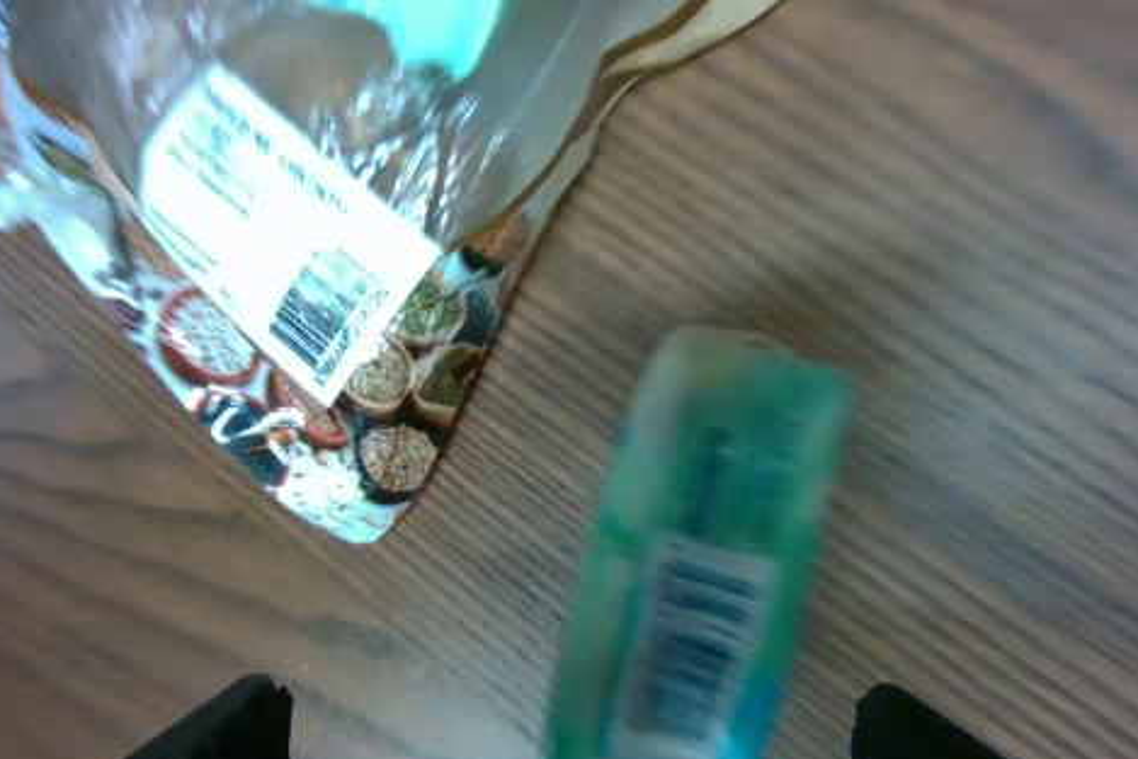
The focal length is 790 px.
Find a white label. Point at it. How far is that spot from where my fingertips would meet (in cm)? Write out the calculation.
Where the fingertips would meet: pixel (590, 721), depth ≈ 9.5 cm
White label: pixel (277, 231), depth ≈ 13.5 cm
Ahead = object depth - fingertip depth = 13.5 - 9.5 = 4.0 cm
Right of the fingertips ≈ -5.4 cm
Down from the fingertips ≈ -6.9 cm
Straight-line distance = sqrt(ahead^2 + right^2 + down^2) = sqrt(4.0^2 + (-5.4)^2 + (-6.9)^2) = 9.6 cm
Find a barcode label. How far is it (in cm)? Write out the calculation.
Position in the image: (700, 638)
Opposite edges: (672, 743), (718, 549)
Size in pixels = sqrt((718 - 672)^2 + (743 - 549)^2) = 199 px
Real size ≈ 2.8 cm
Distance from the camera = focal length * real size / size in pixels = 790 * 2.8 / 199 = 11.1 cm
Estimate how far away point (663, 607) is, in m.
0.106
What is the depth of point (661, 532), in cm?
10.7
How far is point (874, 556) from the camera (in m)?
0.146
